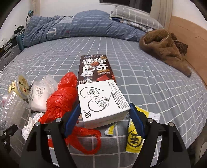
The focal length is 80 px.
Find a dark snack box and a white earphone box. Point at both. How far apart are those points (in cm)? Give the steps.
Dark snack box: at (96, 68), depth ≈ 20.8 cm
White earphone box: at (102, 101), depth ≈ 11.4 cm
Difference in the image plane ≈ 6.9 cm
Depth difference = 20.8 - 11.4 = 9.4 cm
Total distance = √(difference in the image plane² + depth difference²) = √(6.9² + 9.4²) = 11.7 cm
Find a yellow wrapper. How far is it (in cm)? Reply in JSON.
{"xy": [135, 139], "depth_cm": 12.7}
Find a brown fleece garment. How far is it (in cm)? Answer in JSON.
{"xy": [164, 46], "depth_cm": 37.6}
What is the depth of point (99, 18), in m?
0.565
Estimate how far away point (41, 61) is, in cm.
31.8
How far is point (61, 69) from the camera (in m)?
0.274
